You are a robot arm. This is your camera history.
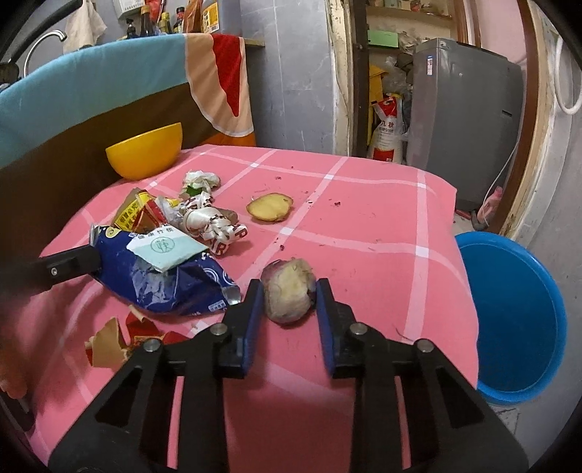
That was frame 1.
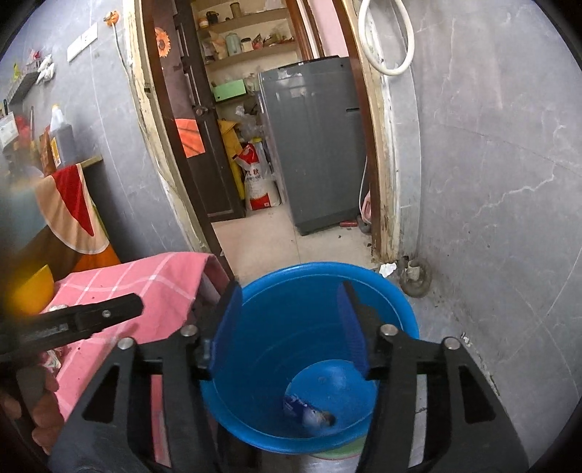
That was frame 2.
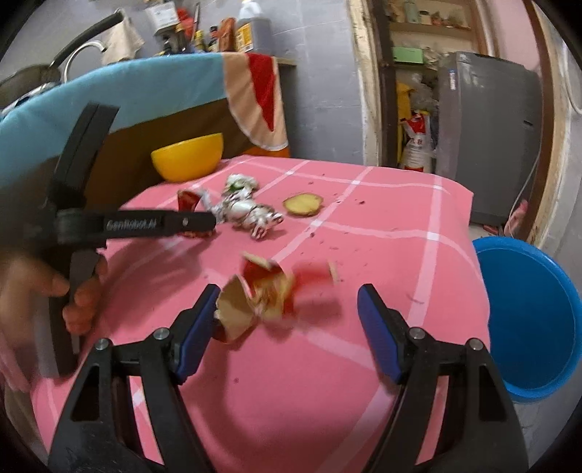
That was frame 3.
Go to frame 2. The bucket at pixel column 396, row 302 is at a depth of 0.23 metres.
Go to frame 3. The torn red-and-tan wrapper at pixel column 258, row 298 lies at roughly 0.11 metres from the camera.
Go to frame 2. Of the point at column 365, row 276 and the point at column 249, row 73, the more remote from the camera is the point at column 249, row 73.
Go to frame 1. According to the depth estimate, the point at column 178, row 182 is 0.26 metres from the camera.
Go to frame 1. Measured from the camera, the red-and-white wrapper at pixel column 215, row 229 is 0.15 metres away.
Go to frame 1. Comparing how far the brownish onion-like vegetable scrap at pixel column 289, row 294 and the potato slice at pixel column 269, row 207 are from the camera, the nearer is the brownish onion-like vegetable scrap.
